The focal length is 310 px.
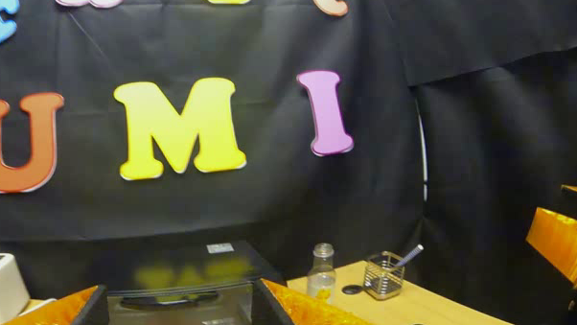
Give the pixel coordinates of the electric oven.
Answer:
(177,304)

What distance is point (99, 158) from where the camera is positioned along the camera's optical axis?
0.668 m

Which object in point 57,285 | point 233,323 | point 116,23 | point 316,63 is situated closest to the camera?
point 233,323

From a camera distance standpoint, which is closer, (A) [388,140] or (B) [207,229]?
(B) [207,229]

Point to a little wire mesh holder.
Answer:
(383,275)

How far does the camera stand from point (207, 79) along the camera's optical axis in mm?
825

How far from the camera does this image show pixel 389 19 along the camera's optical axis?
111.4 cm

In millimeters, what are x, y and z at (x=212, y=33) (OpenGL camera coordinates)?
(-209, 453, -847)

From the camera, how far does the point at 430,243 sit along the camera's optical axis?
103.8 cm

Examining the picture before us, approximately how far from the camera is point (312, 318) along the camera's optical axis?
109 millimetres

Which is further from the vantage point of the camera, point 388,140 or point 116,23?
point 388,140

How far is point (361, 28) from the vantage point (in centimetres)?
104.0

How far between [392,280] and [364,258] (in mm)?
327

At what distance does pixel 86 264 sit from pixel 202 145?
48.4 cm

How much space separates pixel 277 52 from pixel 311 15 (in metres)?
0.235

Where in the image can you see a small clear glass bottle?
(322, 270)

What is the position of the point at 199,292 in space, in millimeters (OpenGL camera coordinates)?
(-115, -219, -399)

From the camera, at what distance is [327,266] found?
564 millimetres

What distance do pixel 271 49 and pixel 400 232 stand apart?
0.819 meters

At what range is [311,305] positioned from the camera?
0.121 metres
